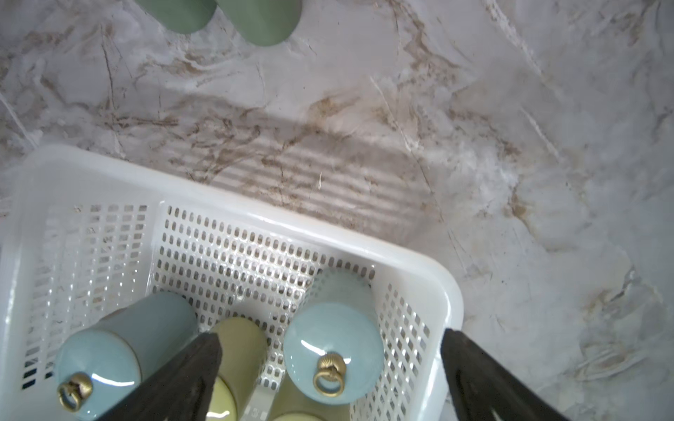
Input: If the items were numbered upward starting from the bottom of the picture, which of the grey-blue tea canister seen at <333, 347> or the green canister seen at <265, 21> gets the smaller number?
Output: The grey-blue tea canister
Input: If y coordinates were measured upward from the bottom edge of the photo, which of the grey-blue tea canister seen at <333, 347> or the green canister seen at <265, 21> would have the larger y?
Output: The green canister
